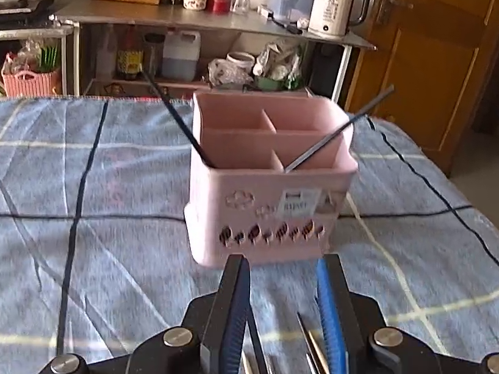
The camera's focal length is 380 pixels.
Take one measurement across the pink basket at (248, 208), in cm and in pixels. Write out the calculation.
Actual span ≈ 17.2 cm
Edges: (268, 262), (274, 93)
Span in pixels = √((274 − 268)² + (262 − 93)²) = 169 px
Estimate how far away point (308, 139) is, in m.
0.36
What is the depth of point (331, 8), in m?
1.28
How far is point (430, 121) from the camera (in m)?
1.84
